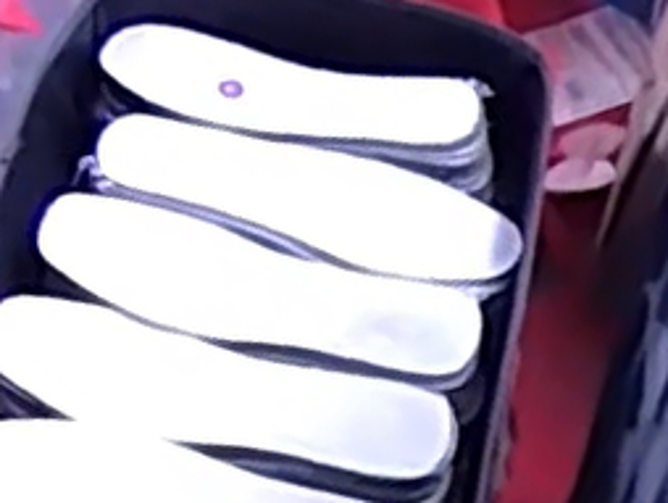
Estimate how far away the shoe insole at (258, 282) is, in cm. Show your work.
Edges: (36, 232), (480, 352)
True span ≈ 24.3 cm
Span in pixels = sqrt((480 - 36)^2 + (352 - 232)^2) = 460 px
Focal length ≈ 1610 px
Distance = focal length * true span / span in pixels = 1610 * 24.3 / 460 = 85.0 cm
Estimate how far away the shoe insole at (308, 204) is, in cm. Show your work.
Edges: (97, 144), (522, 250)
True span ≈ 24.5 cm
Span in pixels = sqrt((522 - 97)^2 + (250 - 144)^2) = 438 px
Distance = focal length * true span / span in pixels = 1610 * 24.5 / 438 = 90.1 cm
